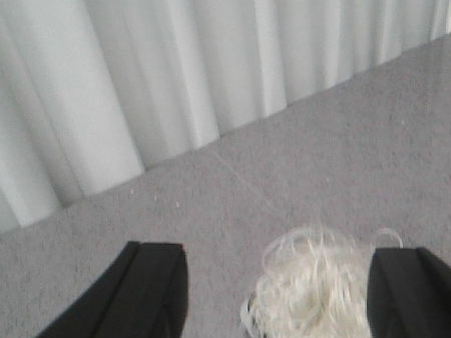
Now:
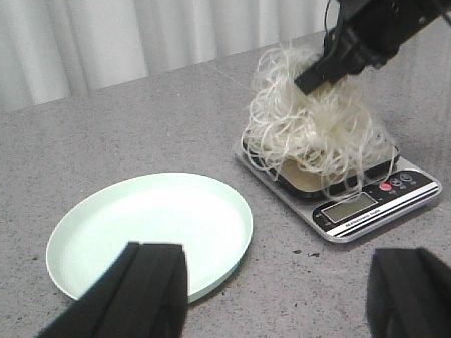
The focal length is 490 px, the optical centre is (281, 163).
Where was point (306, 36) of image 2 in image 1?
[317, 96]
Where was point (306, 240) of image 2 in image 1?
out of view
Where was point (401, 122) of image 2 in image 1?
[432, 246]
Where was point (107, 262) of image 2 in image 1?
out of view
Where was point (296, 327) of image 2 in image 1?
out of view
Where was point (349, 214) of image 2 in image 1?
out of view
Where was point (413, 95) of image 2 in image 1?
[443, 196]
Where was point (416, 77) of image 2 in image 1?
[445, 165]
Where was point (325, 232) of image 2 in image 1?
out of view
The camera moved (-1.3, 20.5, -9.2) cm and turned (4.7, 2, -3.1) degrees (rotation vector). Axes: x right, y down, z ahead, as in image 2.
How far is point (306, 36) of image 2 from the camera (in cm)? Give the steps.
Same point in image 1: (317, 96)
Lens distortion: small
Without the rotation = (317, 96) rotated by (-4.7, -2, 3.1) degrees = (302, 138)
Parallax in y = 138 - 36 = 102 px
Pixels from centre = 138 - 163 = -25 px
Depth = (focal length · move down - pixels from centre · move ahead) / parallax = (490 · 20.5 - (-25) · (-9.2)) / 102 = (10045 - 230) / 102 = 9815 / 102 = 96.2 cm
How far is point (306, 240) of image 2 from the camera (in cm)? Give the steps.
Same point in image 1: out of view, so can't triangulate
Depth ≈ 46.6 cm
